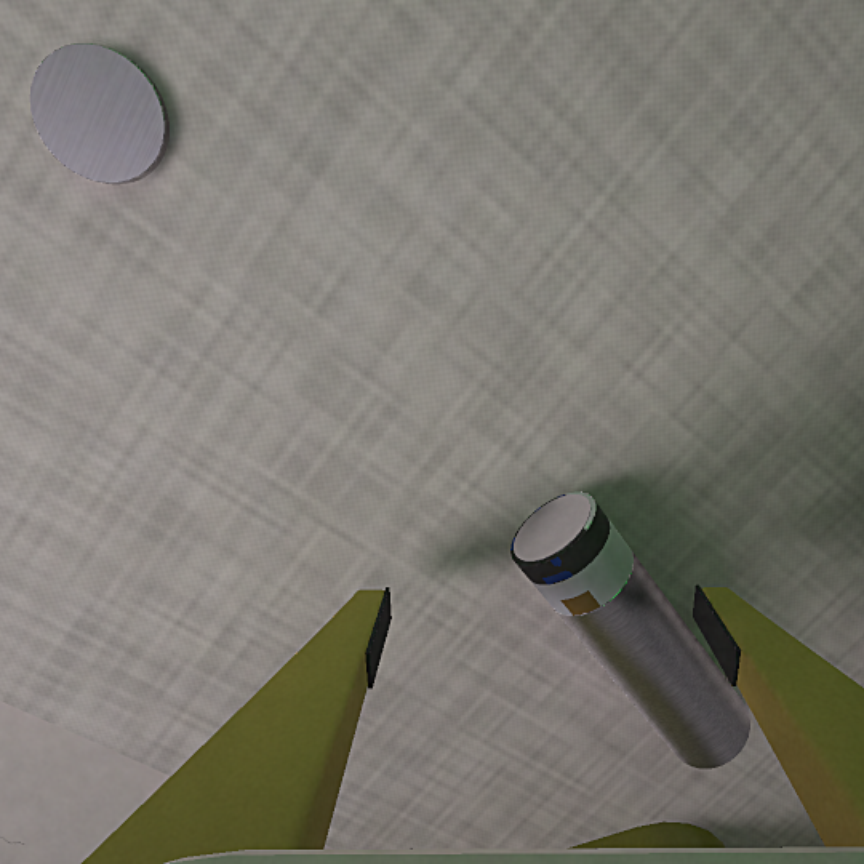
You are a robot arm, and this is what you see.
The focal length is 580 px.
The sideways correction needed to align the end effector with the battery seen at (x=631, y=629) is 1.8 cm right.
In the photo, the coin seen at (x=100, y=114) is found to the left of the gripper.
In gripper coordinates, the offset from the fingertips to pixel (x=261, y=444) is 5.8 cm left, 3.1 cm up and 1.0 cm forward.
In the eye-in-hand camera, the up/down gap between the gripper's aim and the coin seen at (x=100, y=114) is 9.0 cm up.
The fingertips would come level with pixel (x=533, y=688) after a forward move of 1.8 cm.
